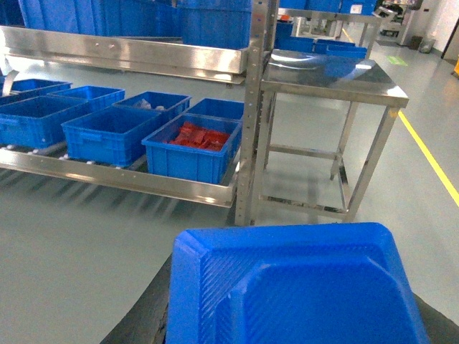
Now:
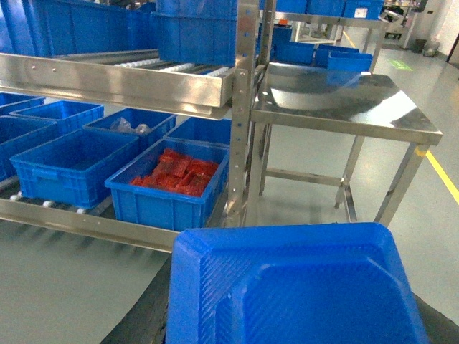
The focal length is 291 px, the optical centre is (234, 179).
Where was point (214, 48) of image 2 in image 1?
[229, 34]
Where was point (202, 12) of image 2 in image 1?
[220, 5]
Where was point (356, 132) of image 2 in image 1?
[343, 97]
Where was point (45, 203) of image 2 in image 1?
[88, 162]
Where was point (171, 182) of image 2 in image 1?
[193, 145]
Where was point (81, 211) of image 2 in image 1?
[119, 168]
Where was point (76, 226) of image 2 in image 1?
[115, 180]
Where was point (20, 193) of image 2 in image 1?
[66, 155]
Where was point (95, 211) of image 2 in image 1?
[130, 168]
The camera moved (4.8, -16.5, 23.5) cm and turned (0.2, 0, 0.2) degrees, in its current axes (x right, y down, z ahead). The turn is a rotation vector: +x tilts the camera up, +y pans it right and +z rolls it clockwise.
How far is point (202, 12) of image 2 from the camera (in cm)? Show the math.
Same point in image 1: (220, 5)
Lens distortion: small
With the camera's turn undone = (220, 5) rotated by (-0.2, 0, -0.2) degrees = (219, 6)
Disparity in x = 219 - 202 = 17 px
Pixels from centre = 219 - 234 = -15 px
Depth = (focal length * move right - pixels from centre * move ahead) / disparity = (291 * 4.8 - (-15) * 23.5) / 17 = (1396.8 - (-352.5)) / 17 = 1749.3 / 17 = 102.9 cm
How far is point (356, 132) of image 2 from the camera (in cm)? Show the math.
Same point in image 1: (343, 97)
Lens distortion: small
With the camera's turn undone = (343, 97) rotated by (-0.2, 0, -0.2) degrees = (343, 98)
Disparity in y = 98 - 132 = -34 px
Pixels from centre = 98 - 179 = -81 px
Depth = (focal length * move down - pixels from centre * move ahead) / disparity = (291 * (-16.5) - (-81) * 23.5) / (-34) = (-4801.5 - (-1903.5)) / (-34) = -2898 / (-34) = 85.2 cm
